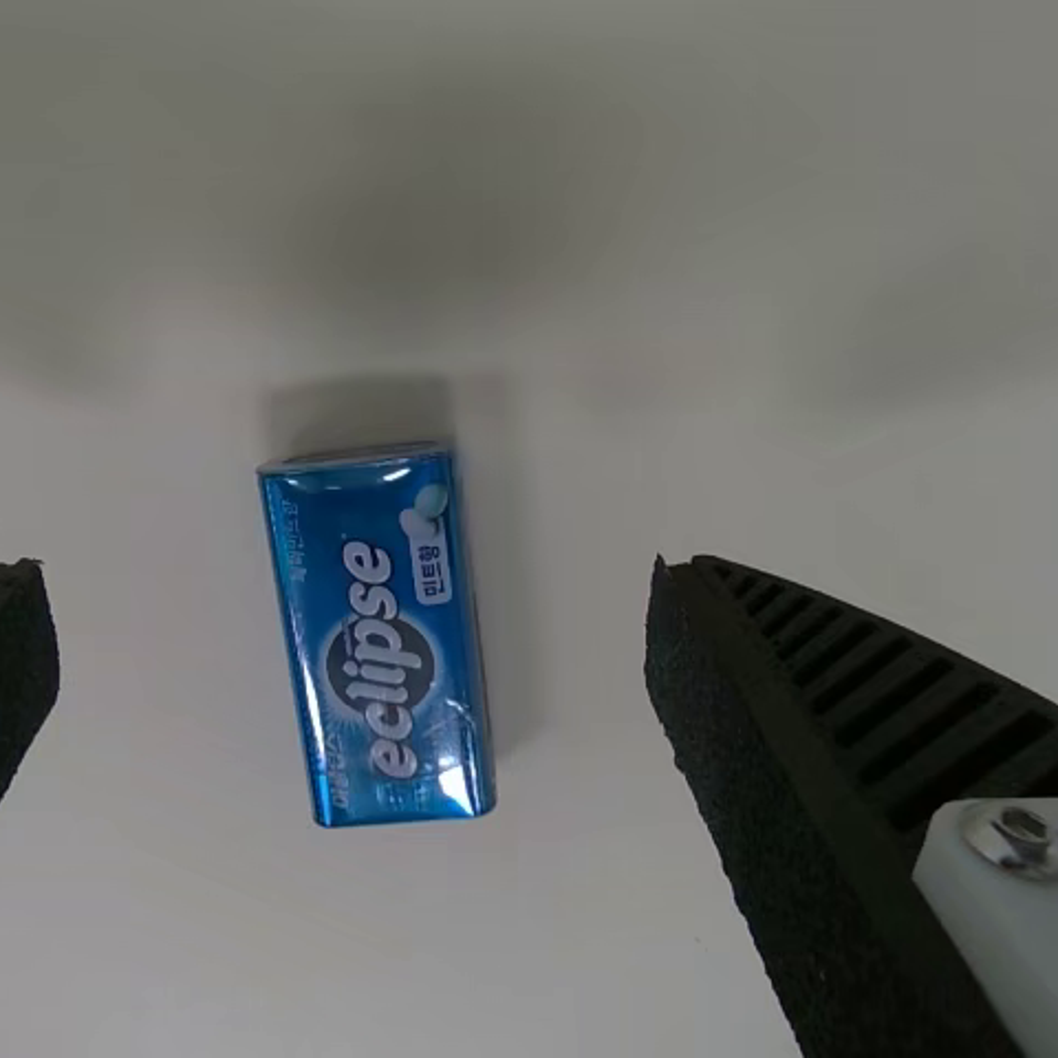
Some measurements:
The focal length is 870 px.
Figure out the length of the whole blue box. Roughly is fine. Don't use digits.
Seventy-seven millimetres.

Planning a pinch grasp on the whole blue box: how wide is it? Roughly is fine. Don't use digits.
Thirty-eight millimetres.

